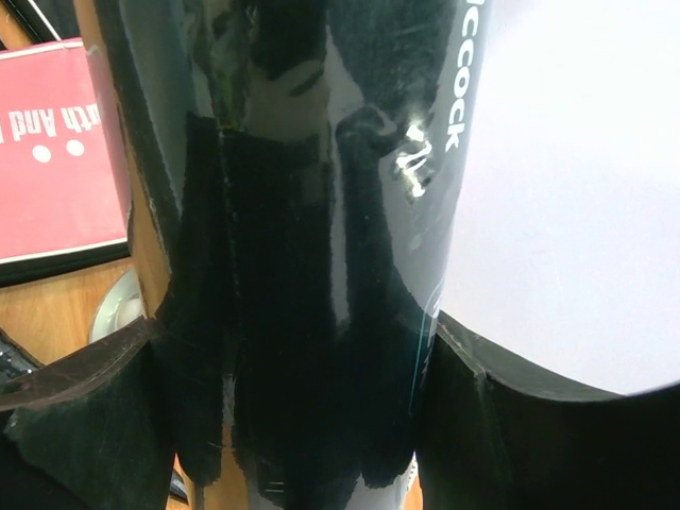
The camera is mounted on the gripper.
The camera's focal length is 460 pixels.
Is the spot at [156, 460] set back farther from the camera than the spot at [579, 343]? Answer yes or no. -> No.
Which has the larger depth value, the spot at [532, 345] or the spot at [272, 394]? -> The spot at [532, 345].
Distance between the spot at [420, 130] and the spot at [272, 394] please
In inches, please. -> Approx. 2.0 inches.
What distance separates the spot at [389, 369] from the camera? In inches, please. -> Approx. 3.4 inches.
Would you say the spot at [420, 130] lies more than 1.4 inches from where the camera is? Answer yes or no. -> Yes.
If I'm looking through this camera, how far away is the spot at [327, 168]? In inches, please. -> Approx. 2.4 inches.
